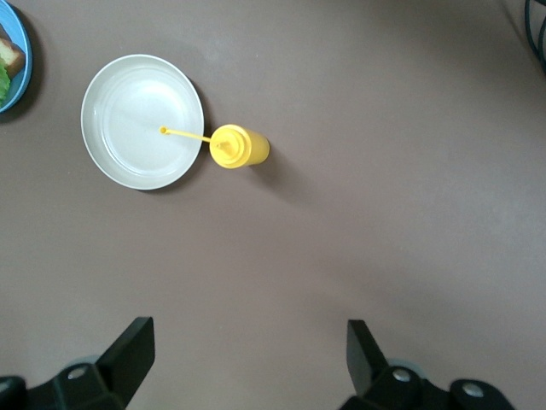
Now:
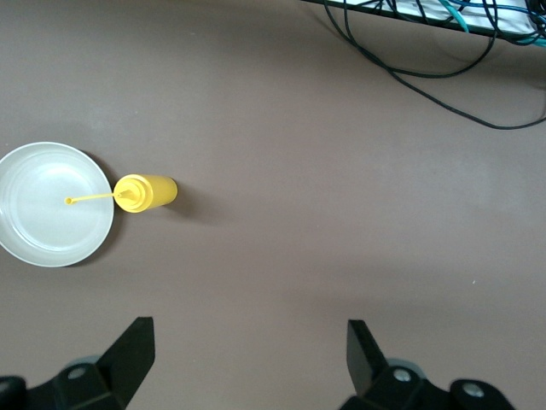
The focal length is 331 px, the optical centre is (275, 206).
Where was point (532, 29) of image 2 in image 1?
out of view
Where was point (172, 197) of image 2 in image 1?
[261, 160]
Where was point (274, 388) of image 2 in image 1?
[287, 387]
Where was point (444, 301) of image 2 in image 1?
[508, 386]
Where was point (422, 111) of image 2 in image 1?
out of view
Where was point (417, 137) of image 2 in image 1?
out of view
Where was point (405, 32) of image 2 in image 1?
out of view
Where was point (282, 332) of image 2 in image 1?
[317, 339]
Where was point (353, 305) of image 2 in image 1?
[403, 345]
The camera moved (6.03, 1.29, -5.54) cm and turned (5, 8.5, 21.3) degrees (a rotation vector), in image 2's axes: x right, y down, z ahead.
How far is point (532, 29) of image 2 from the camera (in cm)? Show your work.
Match in image 1: out of view, so can't triangulate
Estimated depth ≈ 56.6 cm
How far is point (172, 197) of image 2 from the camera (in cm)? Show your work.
Match in image 1: (261, 160)
Lens distortion: small
Without the rotation = (261, 160) rotated by (-5, -8.5, -21.3) degrees = (202, 205)
Parallax in x = 202 - 172 = 30 px
Pixels from centre = 202 - 275 = -73 px
Depth = (focal length · move right - pixels from centre · move ahead) / parallax = (331 · 6.03 - (-73) · (-5.54)) / 30 = (1995.93 - 404.42) / 30 = 1591.51 / 30 = 53.1 cm
